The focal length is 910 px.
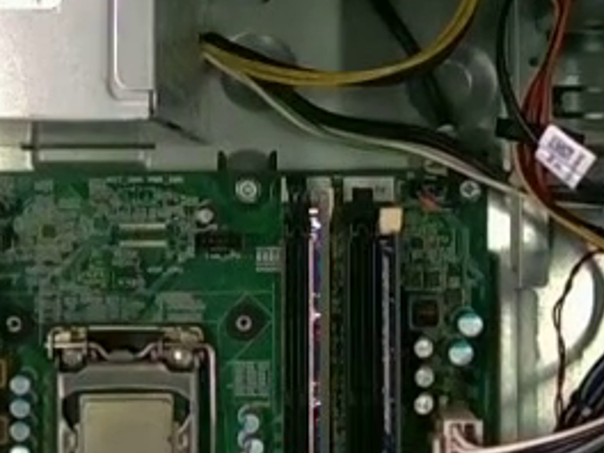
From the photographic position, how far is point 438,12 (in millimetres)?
304

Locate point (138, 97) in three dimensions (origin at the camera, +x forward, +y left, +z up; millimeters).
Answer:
(153, 28, 22)

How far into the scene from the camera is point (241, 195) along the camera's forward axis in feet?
0.968

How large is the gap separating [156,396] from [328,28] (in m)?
0.133

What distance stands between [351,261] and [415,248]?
0.023 metres

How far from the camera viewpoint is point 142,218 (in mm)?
295

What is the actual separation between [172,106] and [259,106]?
0.119 meters

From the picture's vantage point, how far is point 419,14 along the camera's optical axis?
304 mm

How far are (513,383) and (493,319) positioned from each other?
23 mm

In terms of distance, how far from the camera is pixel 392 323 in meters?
0.292

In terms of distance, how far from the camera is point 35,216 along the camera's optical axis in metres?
0.294

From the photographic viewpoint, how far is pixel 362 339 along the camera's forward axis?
293mm

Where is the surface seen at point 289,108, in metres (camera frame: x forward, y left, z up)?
(0.288, 0.004, 0.038)

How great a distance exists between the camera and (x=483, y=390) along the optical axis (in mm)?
301

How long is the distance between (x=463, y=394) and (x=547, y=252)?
5.6 centimetres

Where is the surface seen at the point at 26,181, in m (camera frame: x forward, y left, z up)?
(0.293, 0.090, 0.015)

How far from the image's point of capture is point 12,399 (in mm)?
294

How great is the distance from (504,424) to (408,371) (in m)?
0.041
